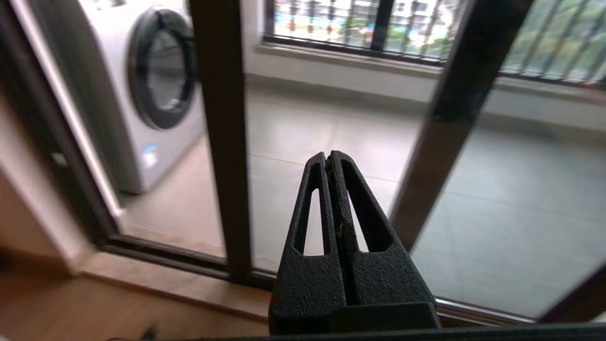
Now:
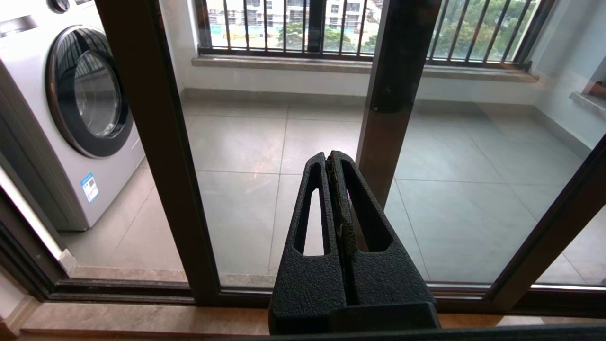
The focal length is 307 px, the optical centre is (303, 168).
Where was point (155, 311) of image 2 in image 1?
[191, 279]
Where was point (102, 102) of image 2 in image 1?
[169, 78]
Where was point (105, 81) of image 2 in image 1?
[175, 59]
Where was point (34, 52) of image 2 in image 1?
[121, 26]
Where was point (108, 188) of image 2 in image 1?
[164, 159]
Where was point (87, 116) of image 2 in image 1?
[155, 90]
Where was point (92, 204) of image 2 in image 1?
[149, 171]
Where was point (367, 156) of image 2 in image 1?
[419, 164]
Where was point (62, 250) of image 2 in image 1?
[121, 208]
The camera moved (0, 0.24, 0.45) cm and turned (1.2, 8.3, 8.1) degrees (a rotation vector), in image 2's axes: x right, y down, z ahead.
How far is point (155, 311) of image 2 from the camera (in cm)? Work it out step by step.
Match in image 1: (191, 279)
Lens distortion: small
With the camera's turn undone = (191, 279) rotated by (-1.2, -8.3, -8.1) degrees = (155, 313)
Disparity in y = 313 - 311 = 2 px, too small to triangulate
Depth ≈ 95.6 cm
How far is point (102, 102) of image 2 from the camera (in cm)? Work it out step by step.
Match in image 1: (169, 78)
Lens distortion: small
With the camera's turn undone = (169, 78) rotated by (-1.2, -8.3, -8.1) degrees = (101, 102)
Disparity in x = 101 - 102 = -1 px, too small to triangulate
Depth ≈ 123.9 cm
